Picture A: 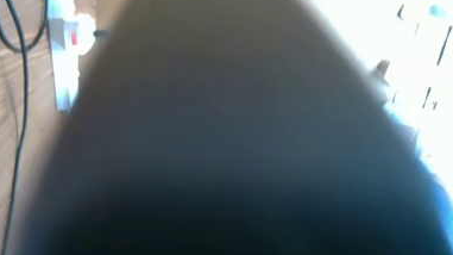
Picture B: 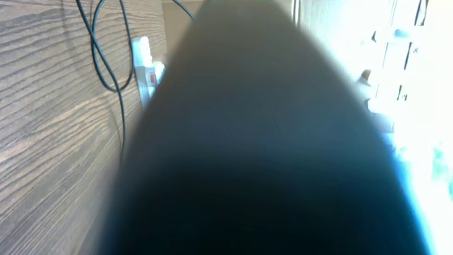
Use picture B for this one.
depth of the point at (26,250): 10 inches
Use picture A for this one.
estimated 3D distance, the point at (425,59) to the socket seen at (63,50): 34 inches
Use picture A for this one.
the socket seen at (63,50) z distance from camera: 22 inches
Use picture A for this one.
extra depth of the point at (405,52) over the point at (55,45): 18 inches
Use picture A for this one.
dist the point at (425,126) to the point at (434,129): 1 inch
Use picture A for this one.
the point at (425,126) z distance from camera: 43 inches
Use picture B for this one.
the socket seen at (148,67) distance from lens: 22 inches
